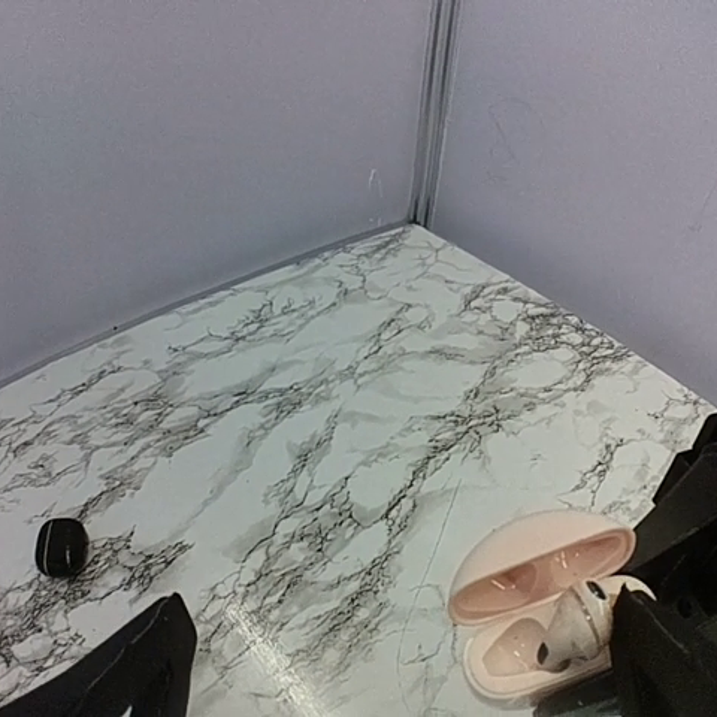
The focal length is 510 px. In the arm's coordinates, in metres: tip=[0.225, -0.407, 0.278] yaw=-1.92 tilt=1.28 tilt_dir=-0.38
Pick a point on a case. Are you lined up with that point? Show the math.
Case: at (514, 657)
Where the gripper would land if lowered straight down: below the picture
Gap right in the picture ≈ 0.028 m
Gap up in the picture ≈ -0.003 m
Picture right, in the arm's axes = (cos(yaw), sin(yaw)) = (cos(-1.92), sin(-1.92)) = (-0.342, -0.940)
Picture up, in the arm's axes = (-sin(yaw), cos(yaw)) = (0.940, -0.342)
Move = gap right * picture right + gap up * picture up = 0.028 * (-0.342, -0.940) + (-0.003) * (0.940, -0.342) = (-0.012, -0.025) m
New position = tip + move = (0.225, -0.407) + (-0.012, -0.025) = (0.213, -0.432) m
Length of the move = sqrt((-0.012)^2 + (-0.025)^2) = 0.028 m
Lined up (within 0.02 m)? 0.028 >= 0.02, so no
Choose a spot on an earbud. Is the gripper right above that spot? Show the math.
Earbud: at (575, 625)
Where the gripper would land if lowered straight down: below the picture
Gap right in the picture ≈ 0.038 m
Gap up in the picture ≈ 0.000 m
Picture right, in the arm's axes = (cos(yaw), sin(yaw)) = (cos(-1.92), sin(-1.92)) = (-0.342, -0.940)
Picture up, in the arm's axes = (-sin(yaw), cos(yaw)) = (0.940, -0.342)
Move = gap right * picture right + gap up * picture up = 0.038 * (-0.342, -0.940) + 0.000 * (0.940, -0.342) = (-0.013, -0.036) m
New position = tip + move = (0.225, -0.407) + (-0.013, -0.036) = (0.212, -0.443) m
Length of the move = sqrt((-0.013)^2 + (-0.036)^2) = 0.038 m
Lined up (within 0.02 m)? 0.038 >= 0.02, so no
